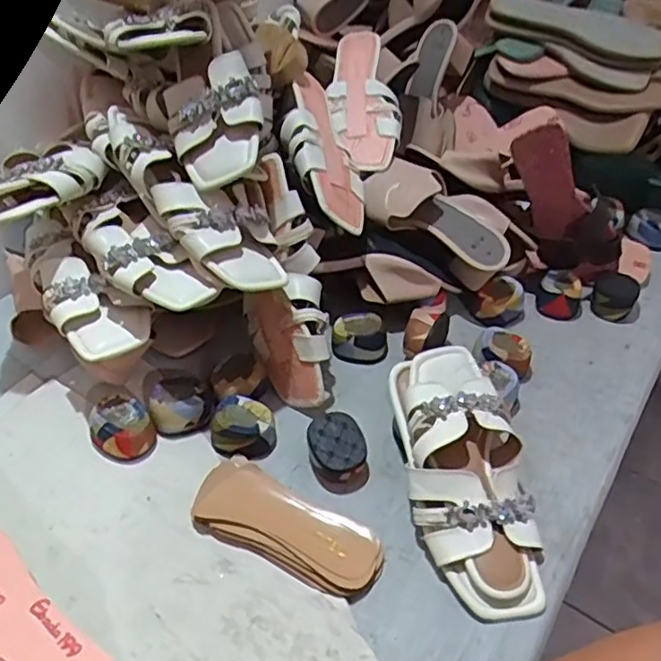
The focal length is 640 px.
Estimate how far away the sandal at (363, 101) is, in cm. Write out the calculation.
Edges: (347, 33), (381, 171)
True size ~ 17.7 cm
Size in pixels = sqrt((381 - 347)**2 + (171 - 33)**2) = 142 px
Depth = focal length * true size / size in pixels = 640 * 17.7 / 142 = 79.8 cm
